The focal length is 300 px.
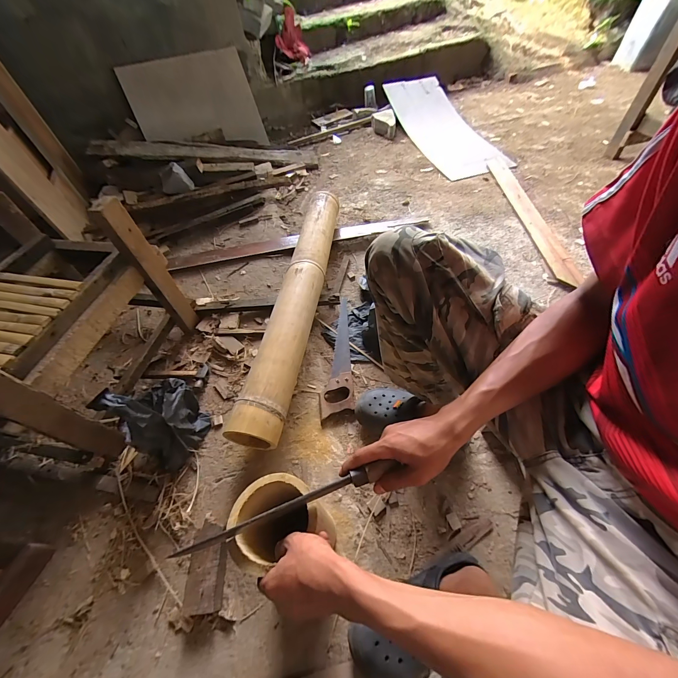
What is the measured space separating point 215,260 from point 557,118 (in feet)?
7.413

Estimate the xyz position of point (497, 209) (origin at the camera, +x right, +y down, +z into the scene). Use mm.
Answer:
(695, -568, 1300)

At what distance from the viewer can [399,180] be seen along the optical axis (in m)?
1.517

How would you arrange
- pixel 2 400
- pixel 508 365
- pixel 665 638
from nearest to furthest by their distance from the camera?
pixel 665 638
pixel 508 365
pixel 2 400

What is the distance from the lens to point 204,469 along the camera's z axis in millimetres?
702

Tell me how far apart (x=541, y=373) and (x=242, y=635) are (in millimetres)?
665

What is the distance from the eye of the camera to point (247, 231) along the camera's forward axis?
1.235 meters

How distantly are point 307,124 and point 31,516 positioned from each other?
220.0 centimetres

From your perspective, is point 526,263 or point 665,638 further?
point 526,263

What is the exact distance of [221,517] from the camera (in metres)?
0.633

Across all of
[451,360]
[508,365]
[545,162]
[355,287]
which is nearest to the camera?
[508,365]

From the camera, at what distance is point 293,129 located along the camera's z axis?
1.855m

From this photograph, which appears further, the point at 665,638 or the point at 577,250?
the point at 577,250

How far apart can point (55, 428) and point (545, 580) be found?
0.803 m

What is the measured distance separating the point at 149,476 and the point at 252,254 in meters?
0.790

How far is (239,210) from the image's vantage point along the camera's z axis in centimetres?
127.1

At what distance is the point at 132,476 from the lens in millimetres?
686

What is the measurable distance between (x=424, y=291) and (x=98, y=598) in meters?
0.840

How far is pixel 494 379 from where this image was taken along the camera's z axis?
37.5 cm

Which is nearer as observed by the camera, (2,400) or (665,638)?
(665,638)

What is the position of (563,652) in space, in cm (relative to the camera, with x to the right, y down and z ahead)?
(16.1, 22.5, 21.3)

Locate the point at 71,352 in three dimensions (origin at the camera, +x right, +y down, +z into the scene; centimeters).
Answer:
(-54.7, 2.8, 60.7)

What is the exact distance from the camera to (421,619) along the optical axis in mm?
255
